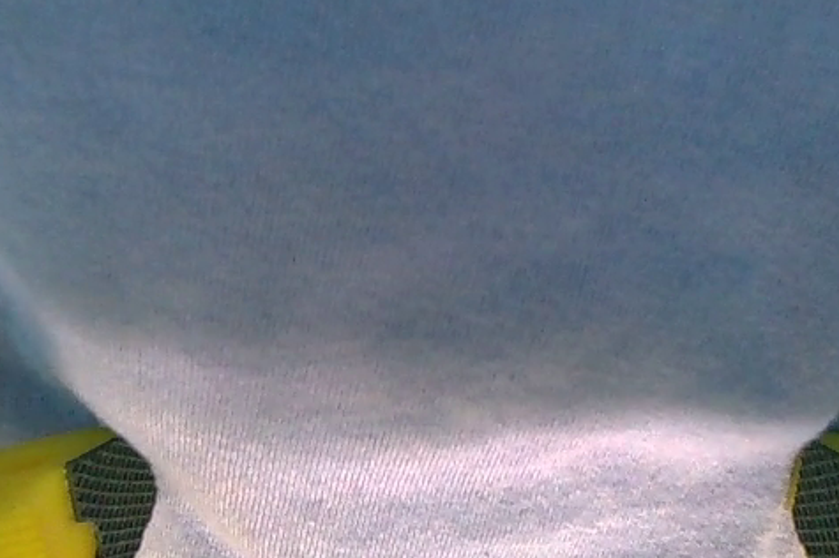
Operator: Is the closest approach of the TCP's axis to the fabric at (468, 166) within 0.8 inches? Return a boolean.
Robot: false
